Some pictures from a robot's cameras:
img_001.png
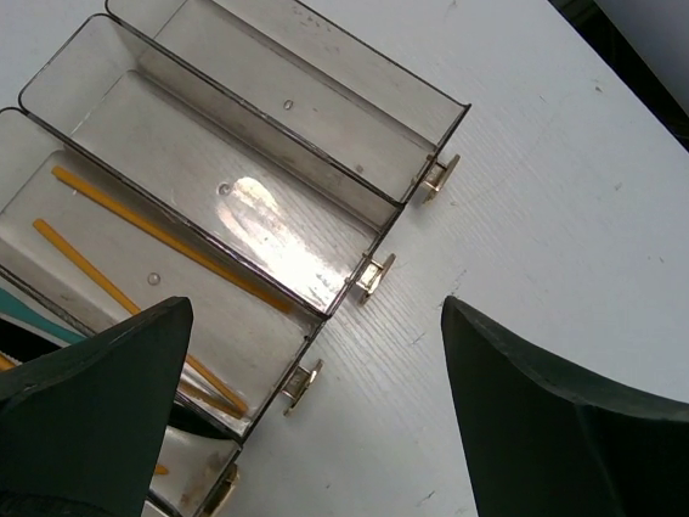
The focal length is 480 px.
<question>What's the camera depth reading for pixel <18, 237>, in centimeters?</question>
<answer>around 31.5 cm</answer>
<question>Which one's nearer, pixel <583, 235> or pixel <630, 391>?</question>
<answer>pixel <630, 391></answer>
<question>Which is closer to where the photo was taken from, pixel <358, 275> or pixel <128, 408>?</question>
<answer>pixel <128, 408></answer>
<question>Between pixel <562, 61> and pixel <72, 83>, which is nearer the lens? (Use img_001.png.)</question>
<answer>pixel <72, 83></answer>
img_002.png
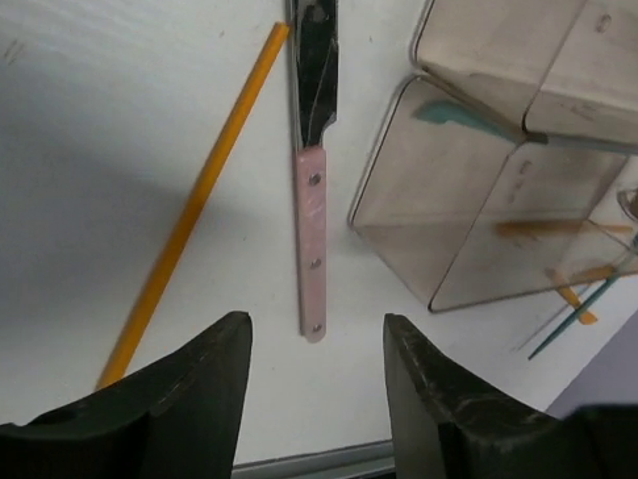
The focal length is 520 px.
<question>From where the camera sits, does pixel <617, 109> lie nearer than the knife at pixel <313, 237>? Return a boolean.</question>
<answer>false</answer>
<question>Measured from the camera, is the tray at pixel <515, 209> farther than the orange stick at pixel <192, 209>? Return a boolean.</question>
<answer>true</answer>
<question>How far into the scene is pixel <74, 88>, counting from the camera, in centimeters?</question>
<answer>around 15.1 cm</answer>
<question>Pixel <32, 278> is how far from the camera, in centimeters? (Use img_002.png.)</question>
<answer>around 17.9 cm</answer>
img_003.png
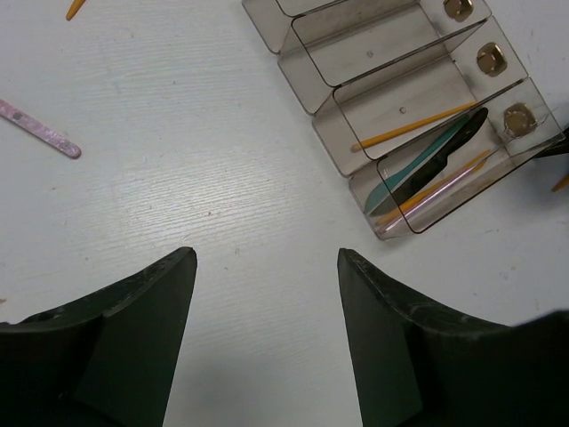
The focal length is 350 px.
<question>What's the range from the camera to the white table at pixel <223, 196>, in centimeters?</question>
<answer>around 34.5 cm</answer>
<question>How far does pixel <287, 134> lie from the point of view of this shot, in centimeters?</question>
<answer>around 37.2 cm</answer>
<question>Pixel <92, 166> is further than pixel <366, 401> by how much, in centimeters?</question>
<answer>around 21.7 cm</answer>
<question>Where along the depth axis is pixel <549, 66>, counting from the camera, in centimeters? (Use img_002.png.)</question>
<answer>around 25.1 cm</answer>
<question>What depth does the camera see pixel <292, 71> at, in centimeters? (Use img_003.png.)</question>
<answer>around 36.2 cm</answer>
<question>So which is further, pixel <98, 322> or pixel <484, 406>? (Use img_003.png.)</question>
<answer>pixel <98, 322></answer>
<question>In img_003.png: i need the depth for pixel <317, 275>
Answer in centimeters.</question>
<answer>around 35.4 cm</answer>
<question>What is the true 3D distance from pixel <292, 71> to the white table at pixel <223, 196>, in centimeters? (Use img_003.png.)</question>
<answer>around 14.9 cm</answer>
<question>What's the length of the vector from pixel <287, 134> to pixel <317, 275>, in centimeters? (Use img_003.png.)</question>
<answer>around 15.1 cm</answer>
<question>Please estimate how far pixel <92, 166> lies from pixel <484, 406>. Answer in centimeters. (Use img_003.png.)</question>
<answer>around 34.4 cm</answer>
